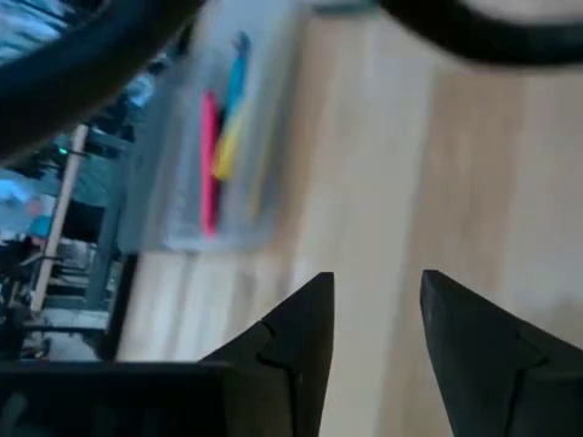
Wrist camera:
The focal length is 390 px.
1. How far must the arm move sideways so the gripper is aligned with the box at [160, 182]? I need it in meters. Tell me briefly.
I'd say 0.230 m to the left.
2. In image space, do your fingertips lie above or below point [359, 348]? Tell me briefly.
The fingertips appear above point [359, 348] in the picture.
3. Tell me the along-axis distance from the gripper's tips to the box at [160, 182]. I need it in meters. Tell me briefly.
0.359 m forward.
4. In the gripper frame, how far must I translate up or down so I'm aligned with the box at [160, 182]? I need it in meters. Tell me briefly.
Shift 0.060 m down.
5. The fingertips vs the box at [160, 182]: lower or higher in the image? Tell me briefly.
In the image, the fingertips appear lower than the box at [160, 182].
